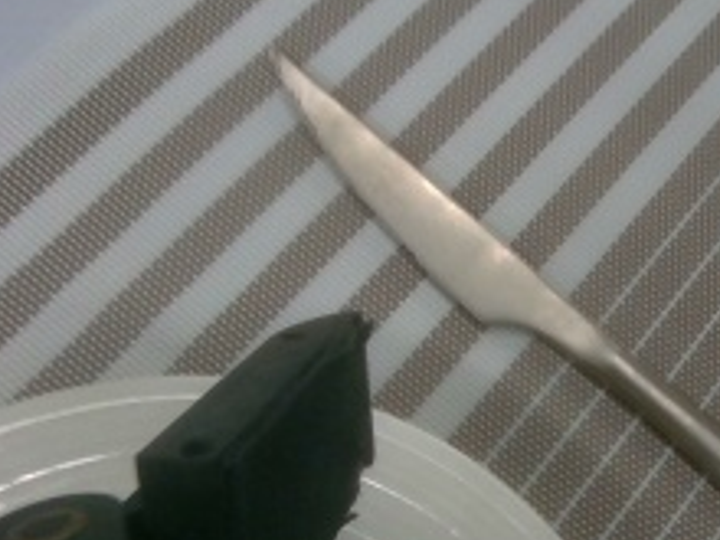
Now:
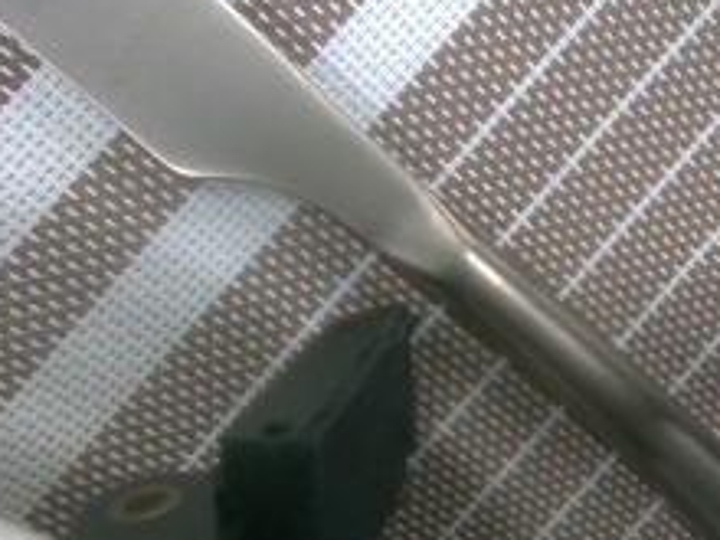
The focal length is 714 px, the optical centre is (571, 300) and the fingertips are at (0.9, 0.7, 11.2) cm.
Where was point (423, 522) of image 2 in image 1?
[596, 519]
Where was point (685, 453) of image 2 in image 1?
out of view
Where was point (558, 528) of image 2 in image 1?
[675, 526]
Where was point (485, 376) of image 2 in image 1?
[627, 429]
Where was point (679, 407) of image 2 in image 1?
out of view
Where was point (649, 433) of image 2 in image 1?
out of view
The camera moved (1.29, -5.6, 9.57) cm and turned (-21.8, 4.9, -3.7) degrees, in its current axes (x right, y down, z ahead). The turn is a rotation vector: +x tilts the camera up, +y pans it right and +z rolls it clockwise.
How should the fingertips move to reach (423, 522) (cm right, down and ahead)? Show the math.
Match in image 1: (596, 519)
Lens distortion: small
With the camera's turn undone = (596, 519) rotated by (21.8, -4.9, 3.7) degrees = (529, 240)
Shift in y = 240 - 522 = -282 px
Pixels from centre = 240 - 300 = -60 px
Depth = (focal length * move down - pixels from centre * move ahead) / shift = (714 * (-5.6) - (-60) * 9.57) / (-282) = (-3998.4 - (-574.2)) / (-282) = -3424.2 / (-282) = 12.1 cm
Right of the camera = (x - centre x) * depth / focal length = (423 - 571) * 12.1 / 714 = -2.5 cm
Down from the camera = (y - centre y) * depth / focal length = (522 - 300) * 12.1 / 714 = 3.8 cm
Offset = (right, down, depth) - fingertips = (-2.5, 3.8, 12.1) - (0.9, 0.7, 11.2) = (-3.4, 3.1, 0.9) cm
Is that point where the fingertips would close? no
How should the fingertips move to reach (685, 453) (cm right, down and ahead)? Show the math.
Match in image 1: out of view, so can't triangulate
Estimated depth: about 12.0 cm
Right of the camera = (x - centre x) * depth / focal length = (685 - 571) * 12.0 / 714 = 1.9 cm
Down from the camera = (y - centre y) * depth / focal length = (453 - 300) * 12.0 / 714 = 2.6 cm
Offset = (right, down, depth) - fingertips = (1.9, 2.6, 12.0) - (0.9, 0.7, 11.2) = (1.0, 1.9, 0.8) cm
Is that point where the fingertips would close? no
